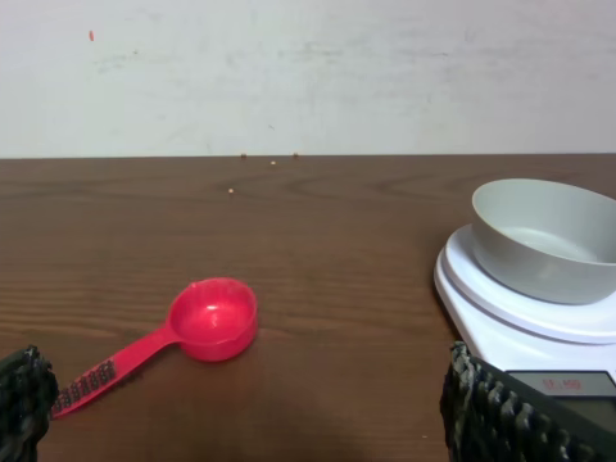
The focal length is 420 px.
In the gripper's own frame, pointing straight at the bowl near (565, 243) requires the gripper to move down.
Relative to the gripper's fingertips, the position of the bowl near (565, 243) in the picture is higher.
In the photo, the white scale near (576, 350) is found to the right of the gripper.
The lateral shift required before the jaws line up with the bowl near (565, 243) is 10.3 inches right.
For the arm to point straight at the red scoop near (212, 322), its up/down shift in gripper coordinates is 5.2 inches down.
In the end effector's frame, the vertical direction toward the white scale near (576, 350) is down.
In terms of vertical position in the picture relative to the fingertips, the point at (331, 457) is further down.
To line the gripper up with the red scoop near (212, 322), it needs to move 1.2 inches left.
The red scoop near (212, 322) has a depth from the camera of 12.7 inches.
